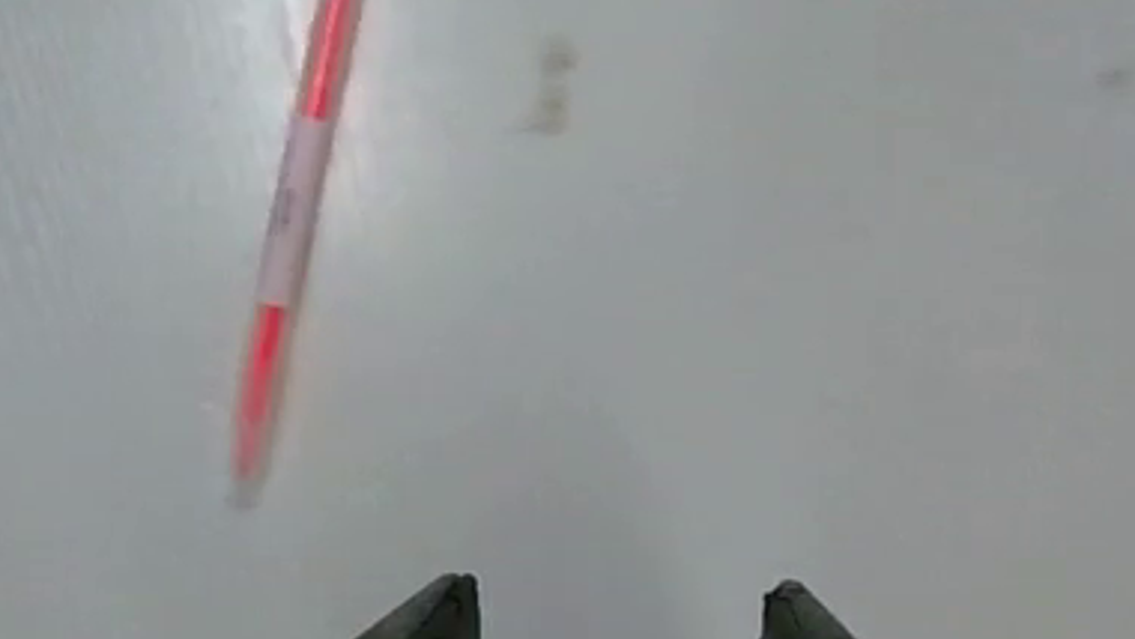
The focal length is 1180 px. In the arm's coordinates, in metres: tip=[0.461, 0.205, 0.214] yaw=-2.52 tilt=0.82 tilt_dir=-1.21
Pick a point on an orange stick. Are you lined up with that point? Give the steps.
Orange stick: pixel (297, 195)
Going straight down, the gripper lands at: (470, 469)
Gap right in the image ≈ -0.044 m
Gap up in the image ≈ 0.073 m
Image right, in the arm's axes = (cos(yaw), sin(yaw)) = (cos(-2.52), sin(-2.52)) = (-0.813, -0.582)
Image up, in the arm's axes = (-sin(yaw), cos(yaw)) = (0.582, -0.813)
Move = gap right · image right + gap up · image up = -0.044 · (-0.813, -0.582) + 0.073 · (0.582, -0.813) = (0.078, -0.034) m
New position = tip + move = (0.461, 0.205) + (0.078, -0.034) = (0.539, 0.171) m
Length of the move = √(0.078² + (-0.034)²) = 0.085 m
Lined up (within 0.02 m)? 0.085 ≥ 0.02, so no
